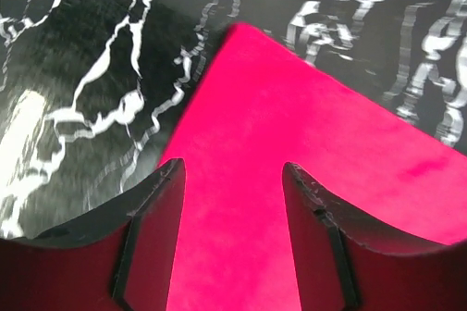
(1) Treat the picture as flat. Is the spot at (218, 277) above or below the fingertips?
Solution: below
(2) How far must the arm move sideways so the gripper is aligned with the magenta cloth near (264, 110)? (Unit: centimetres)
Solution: right 1.9 centimetres
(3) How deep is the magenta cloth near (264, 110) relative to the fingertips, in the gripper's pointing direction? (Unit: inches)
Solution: 3.2 inches
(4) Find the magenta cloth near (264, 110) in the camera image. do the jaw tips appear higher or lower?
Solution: lower
